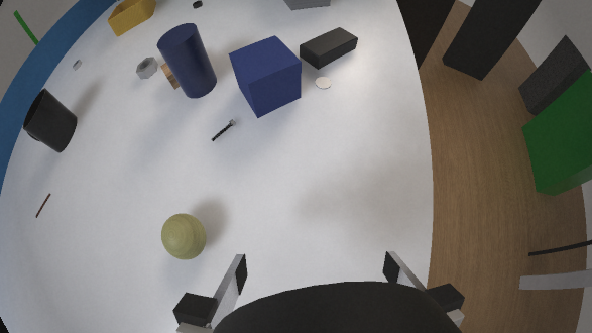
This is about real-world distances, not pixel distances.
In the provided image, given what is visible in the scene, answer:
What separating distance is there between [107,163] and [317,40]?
1.043ft

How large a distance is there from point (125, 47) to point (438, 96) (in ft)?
6.336

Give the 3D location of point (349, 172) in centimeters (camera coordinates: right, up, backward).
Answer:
(5.0, -0.5, -19.6)

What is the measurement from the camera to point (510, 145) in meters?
1.252

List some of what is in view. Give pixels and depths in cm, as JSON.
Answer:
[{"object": "bin", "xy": [132, 13], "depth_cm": 30.0}, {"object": "nut", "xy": [147, 71], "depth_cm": 24.3}, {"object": "ball", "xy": [184, 236], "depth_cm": 14.0}, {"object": "coin", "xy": [323, 83], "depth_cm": 23.3}, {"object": "bolt", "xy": [224, 129], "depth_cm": 20.9}, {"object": "block", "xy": [328, 47], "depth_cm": 23.0}]

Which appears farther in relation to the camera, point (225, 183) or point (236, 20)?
point (236, 20)

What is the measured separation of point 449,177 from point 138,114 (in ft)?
5.125

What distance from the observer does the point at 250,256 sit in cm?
16.9

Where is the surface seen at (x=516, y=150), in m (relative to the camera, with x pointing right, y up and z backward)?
(2.102, 0.133, -1.233)

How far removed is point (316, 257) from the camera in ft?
0.553

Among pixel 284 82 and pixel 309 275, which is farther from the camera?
pixel 284 82

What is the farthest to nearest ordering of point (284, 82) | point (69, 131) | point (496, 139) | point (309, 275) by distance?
point (496, 139) → point (69, 131) → point (284, 82) → point (309, 275)

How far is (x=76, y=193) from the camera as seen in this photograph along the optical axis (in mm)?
187

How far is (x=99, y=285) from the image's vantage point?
0.483 ft

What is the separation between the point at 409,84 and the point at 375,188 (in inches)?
6.20

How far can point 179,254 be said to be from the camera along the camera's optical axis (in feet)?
0.455

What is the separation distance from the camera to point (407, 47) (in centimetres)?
26.9

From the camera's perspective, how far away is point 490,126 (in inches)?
52.01
